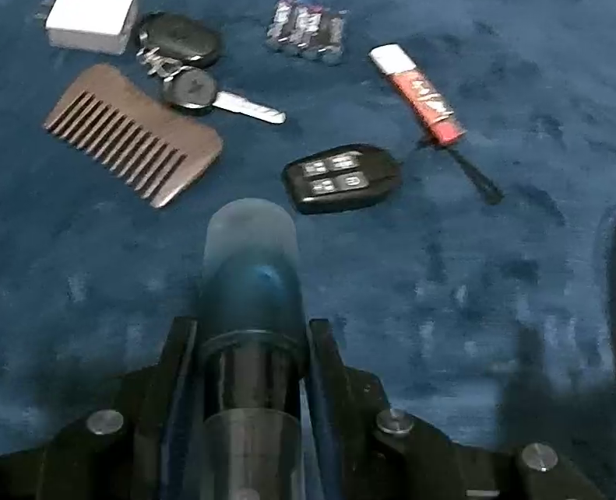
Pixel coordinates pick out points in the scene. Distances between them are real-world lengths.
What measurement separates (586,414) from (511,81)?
0.243m

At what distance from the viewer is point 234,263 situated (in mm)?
128

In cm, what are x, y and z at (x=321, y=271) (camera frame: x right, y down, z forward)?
(0.7, 1.1, 23.6)

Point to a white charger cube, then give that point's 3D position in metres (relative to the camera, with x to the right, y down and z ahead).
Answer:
(90, 16), at (-0.121, -0.132, 0.229)

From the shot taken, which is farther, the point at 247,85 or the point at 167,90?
the point at 247,85

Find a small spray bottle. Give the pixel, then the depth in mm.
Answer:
[251,316], 115 mm

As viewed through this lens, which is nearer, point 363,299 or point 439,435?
point 439,435

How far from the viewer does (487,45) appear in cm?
34.0

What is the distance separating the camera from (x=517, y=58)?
0.346 m

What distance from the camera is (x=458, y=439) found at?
0.222 meters

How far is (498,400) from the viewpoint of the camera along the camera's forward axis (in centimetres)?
23.5

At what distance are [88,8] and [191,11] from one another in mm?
73

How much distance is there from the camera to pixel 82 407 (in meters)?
0.184

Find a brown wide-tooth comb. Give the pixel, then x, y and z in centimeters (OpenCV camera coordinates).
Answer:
(135, 145), at (-8.8, -5.3, 23.0)

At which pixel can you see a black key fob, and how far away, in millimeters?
(341, 176), 247 millimeters

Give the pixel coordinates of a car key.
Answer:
(212, 96)

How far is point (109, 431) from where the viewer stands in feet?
0.246

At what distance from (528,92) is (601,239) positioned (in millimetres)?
124

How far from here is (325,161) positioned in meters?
0.248

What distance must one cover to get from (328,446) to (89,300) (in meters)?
0.158

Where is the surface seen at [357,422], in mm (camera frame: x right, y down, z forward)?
(9, 31, 83)

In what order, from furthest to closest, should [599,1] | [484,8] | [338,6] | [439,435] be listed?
1. [599,1]
2. [484,8]
3. [338,6]
4. [439,435]
